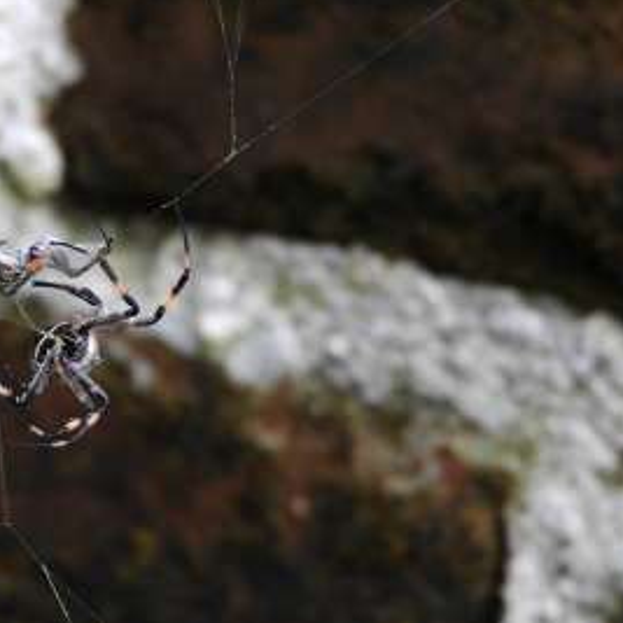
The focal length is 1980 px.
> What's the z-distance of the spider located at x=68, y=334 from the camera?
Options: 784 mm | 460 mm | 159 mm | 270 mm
270 mm
